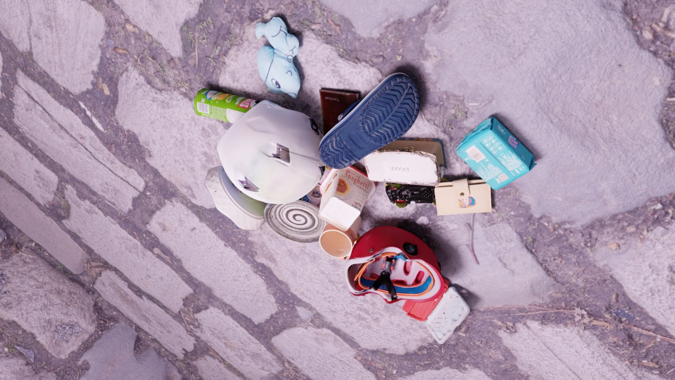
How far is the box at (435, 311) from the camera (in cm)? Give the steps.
Edge pixels: (405, 300), (445, 341)
True size across the view ≈ 15.3 cm
Size in the image = √((445 - 405)² + (341 - 300)²) = 57 px
Focal length ≈ 480 px
Distance = focal length · true size / size in the image = 480 · 15.3 / 57 = 128.8 cm
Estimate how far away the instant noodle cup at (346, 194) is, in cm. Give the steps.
Edge pixels: (358, 169), (327, 222)
True size across the view ≈ 14.3 cm
Size in the image = √((358 - 327)² + (222 - 169)²) = 61 px
Distance = focal length · true size / size in the image = 480 · 14.3 / 61 = 112.5 cm
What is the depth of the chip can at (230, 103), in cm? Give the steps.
Edge pixels: (194, 98), (248, 110)
True size across the view ≈ 13.4 cm
Size in the image = √((248 - 194)² + (110 - 98)²) = 55 px
Distance = focal length · true size / size in the image = 480 · 13.4 / 55 = 116.9 cm
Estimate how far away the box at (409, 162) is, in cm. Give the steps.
Edge pixels: (363, 159), (445, 164)
True size across the view ≈ 17.7 cm
Size in the image = √((445 - 363)² + (164 - 159)²) = 82 px
Distance = focal length · true size / size in the image = 480 · 17.7 / 82 = 103.6 cm
